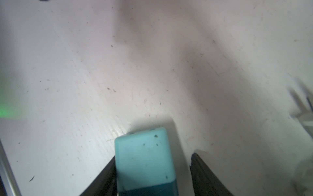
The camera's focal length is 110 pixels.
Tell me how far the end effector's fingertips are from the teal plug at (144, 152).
2.5 cm.
